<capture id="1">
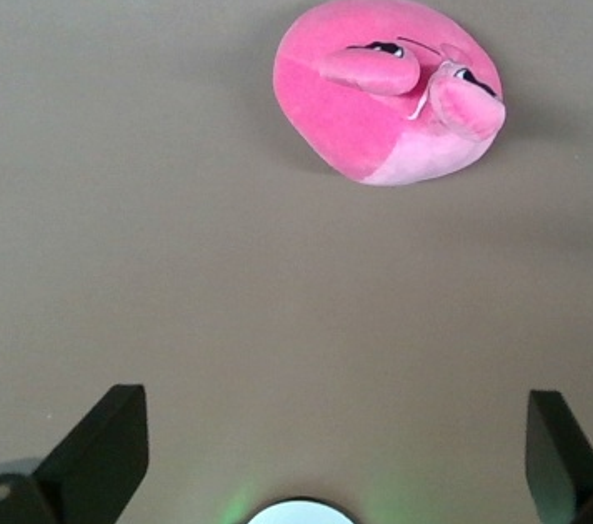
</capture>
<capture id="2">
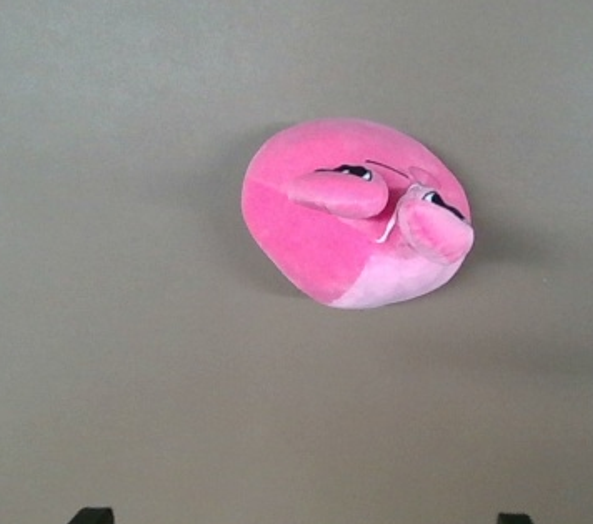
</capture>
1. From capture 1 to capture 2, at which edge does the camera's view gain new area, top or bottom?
top
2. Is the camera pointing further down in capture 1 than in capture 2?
yes
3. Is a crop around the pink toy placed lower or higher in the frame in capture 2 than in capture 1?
lower
